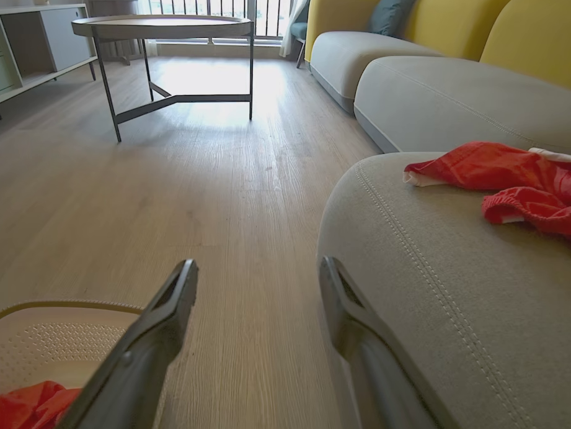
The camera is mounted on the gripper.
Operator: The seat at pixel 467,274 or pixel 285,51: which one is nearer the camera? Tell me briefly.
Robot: Should be the seat at pixel 467,274.
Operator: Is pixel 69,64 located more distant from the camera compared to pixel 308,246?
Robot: yes
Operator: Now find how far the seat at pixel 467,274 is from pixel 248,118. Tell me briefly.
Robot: Just about 1.59m.
